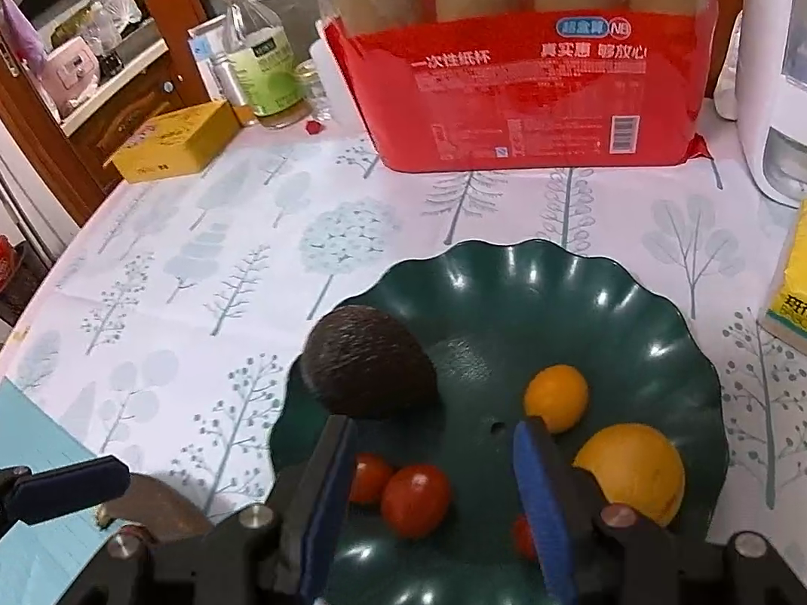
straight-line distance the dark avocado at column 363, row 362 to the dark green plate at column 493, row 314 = 9 cm
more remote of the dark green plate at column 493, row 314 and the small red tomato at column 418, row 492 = the dark green plate
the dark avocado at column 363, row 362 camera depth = 22 cm
